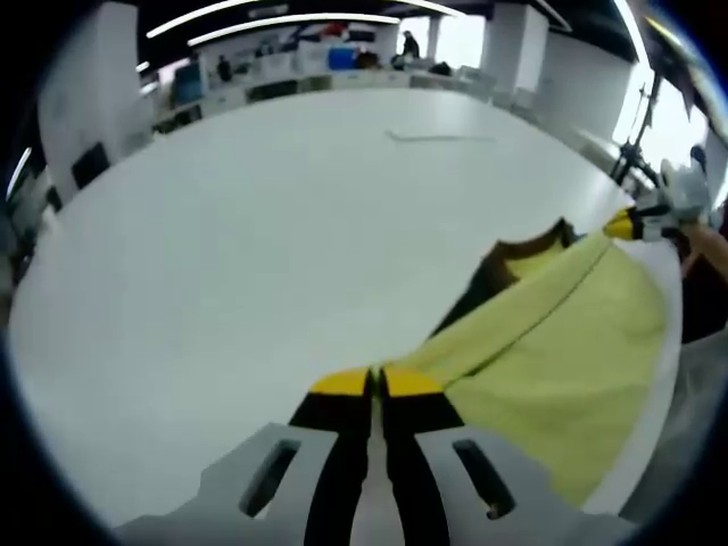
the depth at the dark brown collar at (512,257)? 18.7 centimeters
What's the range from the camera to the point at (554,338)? 13.5 centimeters
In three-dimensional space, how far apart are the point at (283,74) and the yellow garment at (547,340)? 234.5 centimeters
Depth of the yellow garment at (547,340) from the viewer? 13.4 centimeters
